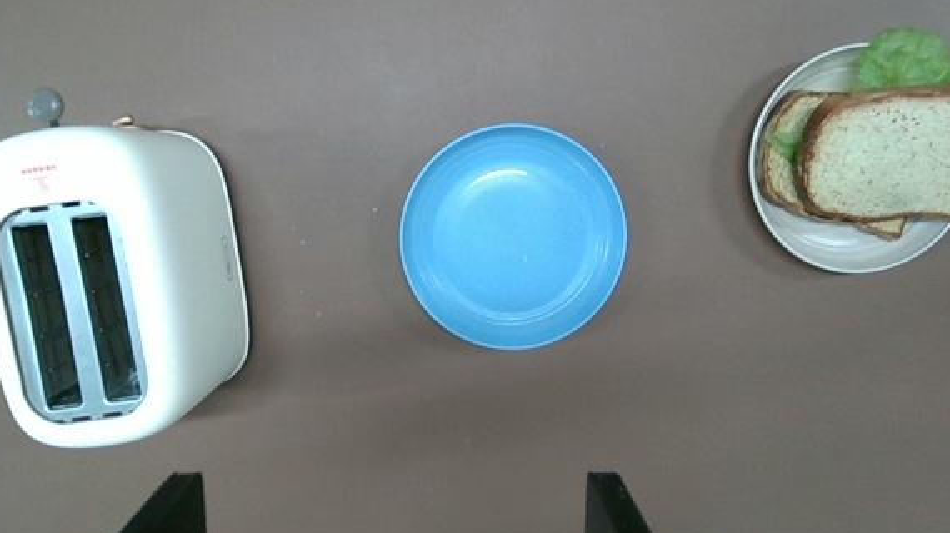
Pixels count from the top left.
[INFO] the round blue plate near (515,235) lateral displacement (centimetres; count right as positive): 7.8
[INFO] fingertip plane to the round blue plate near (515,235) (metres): 0.418
